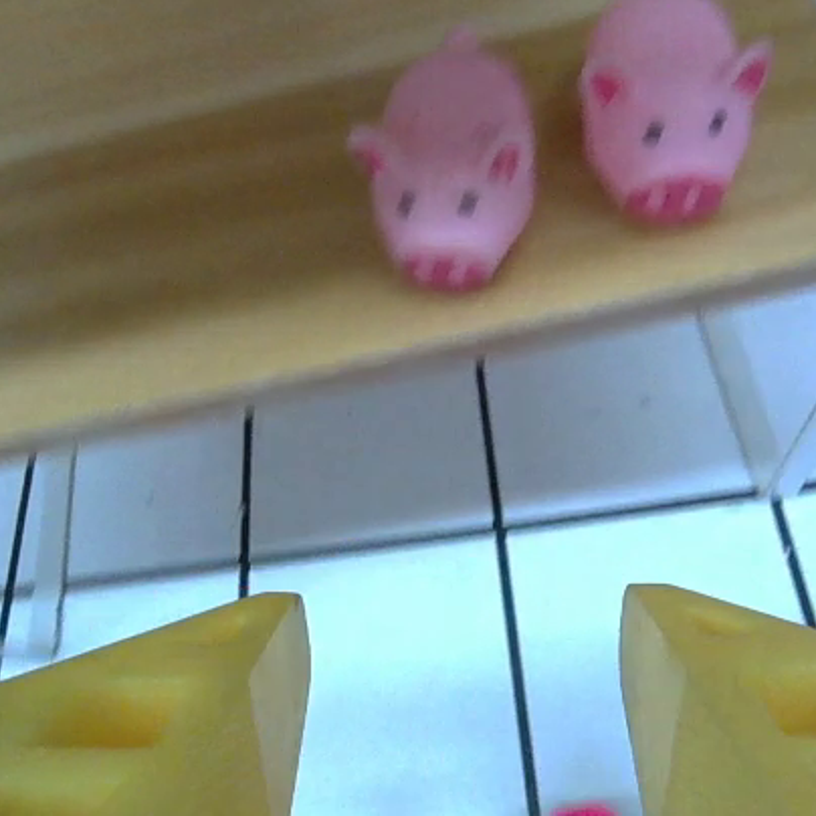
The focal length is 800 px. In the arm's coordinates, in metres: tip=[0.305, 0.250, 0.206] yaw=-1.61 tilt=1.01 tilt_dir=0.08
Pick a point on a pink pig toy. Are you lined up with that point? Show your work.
Pink pig toy: at (447, 158)
Going straight down, the gripper lands at: (569, 744)
Gap right in the picture ≈ -0.002 m
Gap up in the picture ≈ 0.082 m
Picture right, in the arm's axes = (cos(yaw), sin(yaw)) = (cos(-1.61), sin(-1.61)) = (-0.039, -0.999)
Picture up, in the arm's axes = (-sin(yaw), cos(yaw)) = (0.999, -0.039)
Move = gap right * picture right + gap up * picture up = -0.002 * (-0.039, -0.999) + 0.082 * (0.999, -0.039) = (0.082, -0.001) m
Goal = tip + move = (0.305, 0.250) + (0.082, -0.001) = (0.387, 0.249) m
Length of the move = sqrt(0.082^2 + (-0.001)^2) = 0.082 m
Lined up (within 0.02 m)? 0.082 >= 0.02, so no
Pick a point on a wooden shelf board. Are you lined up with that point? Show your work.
Wooden shelf board: at (132, 239)
Going straight down, the gripper lands at: (569, 744)
Gap right in the picture ≈ -0.079 m
Gap up in the picture ≈ 0.094 m
Picture right, in the arm's axes = (cos(yaw), sin(yaw)) = (cos(-1.61), sin(-1.61)) = (-0.039, -0.999)
Picture up, in the arm's axes = (-sin(yaw), cos(yaw)) = (0.999, -0.039)
Move = gap right * picture right + gap up * picture up = -0.079 * (-0.039, -0.999) + 0.094 * (0.999, -0.039) = (0.097, 0.075) m
Goal = tip + move = (0.305, 0.250) + (0.097, 0.075) = (0.402, 0.325) m
Length of the move = sqrt(0.097^2 + 0.075^2) = 0.123 m
Lined up (within 0.02 m)? 0.123 >= 0.02, so no
